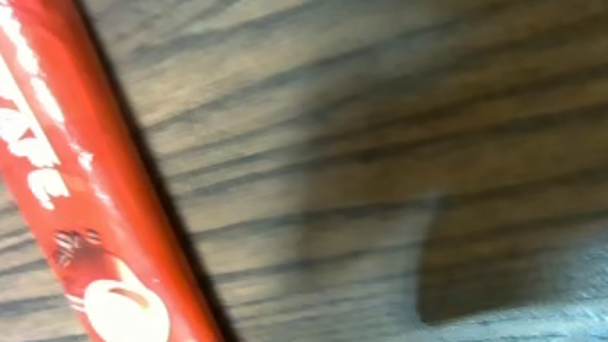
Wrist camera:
If I'm looking through this camera, how far away is the spot at pixel (45,201)? Round it. Answer: about 11 centimetres
Not the pixel distance, the real one: how far is the spot at pixel (45,201) from the spot at pixel (527,305)? Round it. Answer: about 9 centimetres
How far away does the spot at pixel (101,165) sit from the point where this was shot? Round it. Answer: about 10 centimetres
